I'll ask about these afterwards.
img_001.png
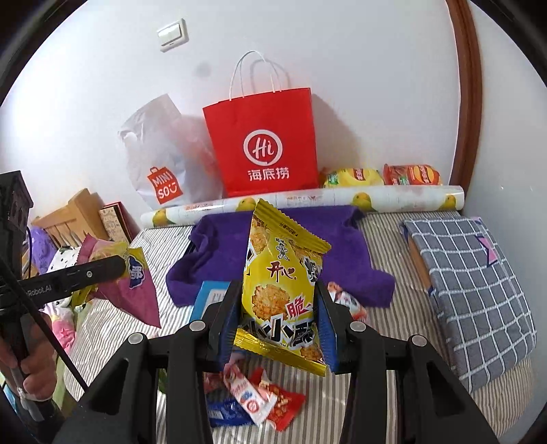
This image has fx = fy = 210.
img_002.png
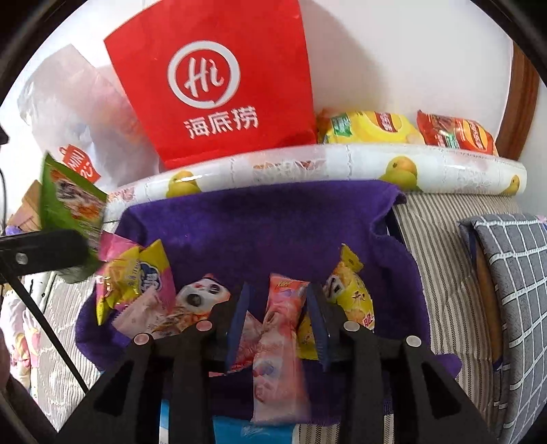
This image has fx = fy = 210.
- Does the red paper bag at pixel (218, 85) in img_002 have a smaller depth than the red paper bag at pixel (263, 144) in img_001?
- Yep.
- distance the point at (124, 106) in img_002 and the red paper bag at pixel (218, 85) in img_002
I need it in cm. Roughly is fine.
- Approximately 19 cm.
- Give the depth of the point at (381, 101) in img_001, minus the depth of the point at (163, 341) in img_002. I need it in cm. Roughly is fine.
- 35 cm.
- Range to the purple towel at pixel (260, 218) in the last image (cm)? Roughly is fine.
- Approximately 23 cm.
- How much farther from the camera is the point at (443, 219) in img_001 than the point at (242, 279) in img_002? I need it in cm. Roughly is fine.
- 16 cm.
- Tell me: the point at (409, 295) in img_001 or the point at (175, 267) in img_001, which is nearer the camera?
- The point at (409, 295) in img_001.
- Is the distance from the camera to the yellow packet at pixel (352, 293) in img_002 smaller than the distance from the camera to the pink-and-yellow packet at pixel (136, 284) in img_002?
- Yep.
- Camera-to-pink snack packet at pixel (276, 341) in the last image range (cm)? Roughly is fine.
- Approximately 12 cm.
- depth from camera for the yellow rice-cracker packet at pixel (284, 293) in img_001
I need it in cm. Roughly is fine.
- Approximately 9 cm.
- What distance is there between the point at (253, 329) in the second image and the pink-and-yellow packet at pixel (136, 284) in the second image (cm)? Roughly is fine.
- Approximately 11 cm.
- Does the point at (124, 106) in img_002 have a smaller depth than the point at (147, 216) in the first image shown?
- Yep.
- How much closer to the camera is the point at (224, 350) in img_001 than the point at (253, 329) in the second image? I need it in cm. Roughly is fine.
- 7 cm.
